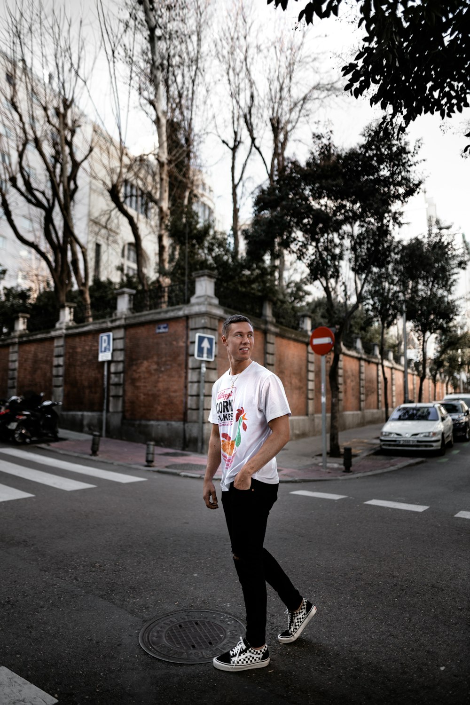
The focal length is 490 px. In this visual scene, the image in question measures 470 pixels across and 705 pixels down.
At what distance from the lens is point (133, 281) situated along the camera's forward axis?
24.4 metres

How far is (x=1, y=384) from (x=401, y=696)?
22435 mm

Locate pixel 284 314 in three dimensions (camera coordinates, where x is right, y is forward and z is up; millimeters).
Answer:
(1883, 18594, 1459)

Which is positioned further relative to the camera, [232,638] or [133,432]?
[133,432]

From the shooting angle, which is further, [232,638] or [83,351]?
[83,351]

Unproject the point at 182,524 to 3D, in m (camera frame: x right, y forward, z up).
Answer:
(-0.62, 5.73, -2.03)

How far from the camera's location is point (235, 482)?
264 centimetres

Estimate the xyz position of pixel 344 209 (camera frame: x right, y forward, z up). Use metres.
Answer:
(3.02, 13.35, 3.93)

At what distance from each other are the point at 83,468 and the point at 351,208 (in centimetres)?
953

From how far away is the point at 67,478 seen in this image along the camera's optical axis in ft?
28.4

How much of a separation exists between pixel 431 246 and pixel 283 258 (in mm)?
6111

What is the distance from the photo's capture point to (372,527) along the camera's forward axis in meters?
5.66

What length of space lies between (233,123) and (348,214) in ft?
35.1

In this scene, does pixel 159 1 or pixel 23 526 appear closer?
pixel 23 526

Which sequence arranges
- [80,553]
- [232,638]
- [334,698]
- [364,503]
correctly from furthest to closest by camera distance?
[364,503]
[80,553]
[232,638]
[334,698]

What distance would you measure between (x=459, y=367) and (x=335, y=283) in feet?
106

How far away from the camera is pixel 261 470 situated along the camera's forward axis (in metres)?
2.71

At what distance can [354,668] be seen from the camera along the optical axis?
2.65 m

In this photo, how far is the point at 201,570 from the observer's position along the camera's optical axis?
164 inches

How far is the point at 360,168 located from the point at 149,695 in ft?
42.6

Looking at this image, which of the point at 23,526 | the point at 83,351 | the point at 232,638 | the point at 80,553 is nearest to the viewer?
the point at 232,638

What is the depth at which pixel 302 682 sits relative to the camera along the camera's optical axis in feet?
8.25

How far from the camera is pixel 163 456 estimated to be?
1273 cm
